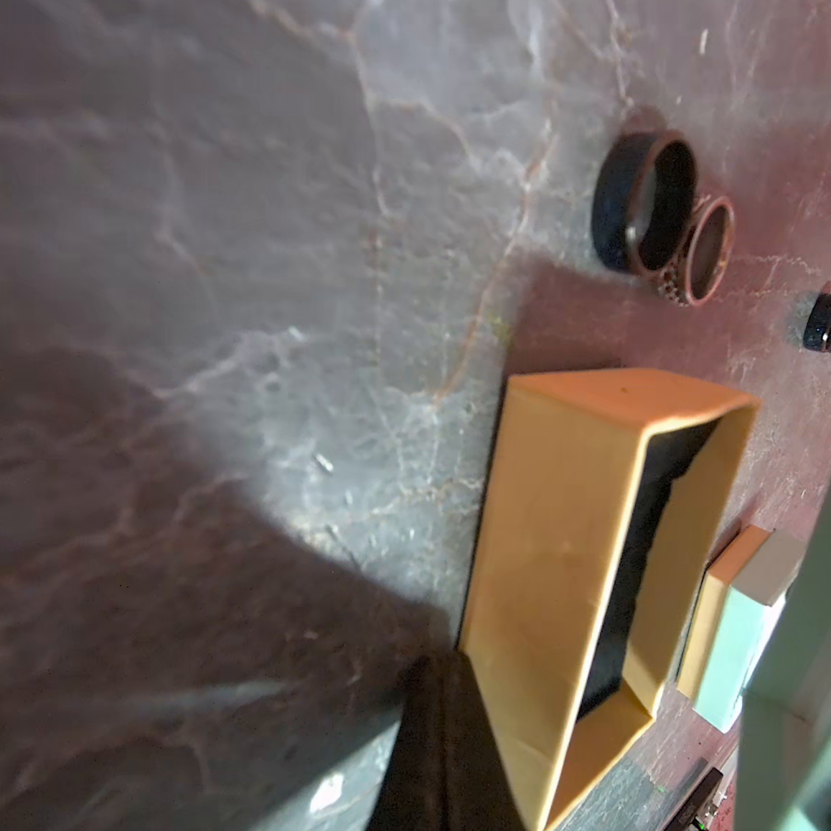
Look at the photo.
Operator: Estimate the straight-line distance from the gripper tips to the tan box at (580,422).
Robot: 0.057 meters.
